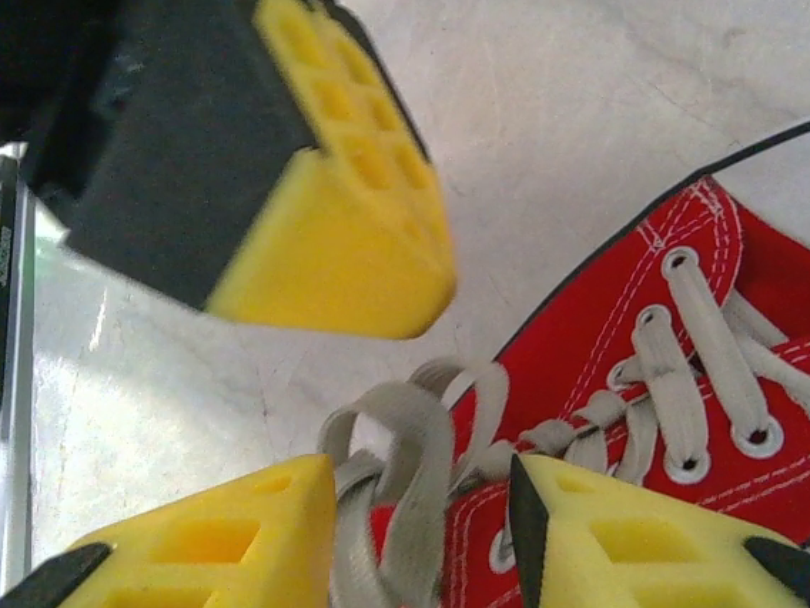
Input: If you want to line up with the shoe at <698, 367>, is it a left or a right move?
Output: Right
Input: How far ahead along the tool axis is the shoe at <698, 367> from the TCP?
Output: 1.5 inches
